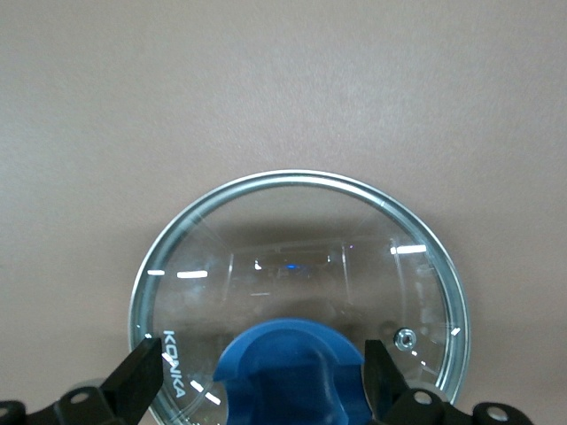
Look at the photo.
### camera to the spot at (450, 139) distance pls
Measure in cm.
16.6 centimetres

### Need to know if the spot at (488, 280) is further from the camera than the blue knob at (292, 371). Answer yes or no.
Yes

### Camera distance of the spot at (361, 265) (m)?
0.173 metres

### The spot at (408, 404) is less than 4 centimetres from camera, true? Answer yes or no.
No

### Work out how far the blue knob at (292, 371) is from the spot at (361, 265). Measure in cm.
6.1 centimetres

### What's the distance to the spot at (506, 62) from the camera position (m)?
0.161 metres

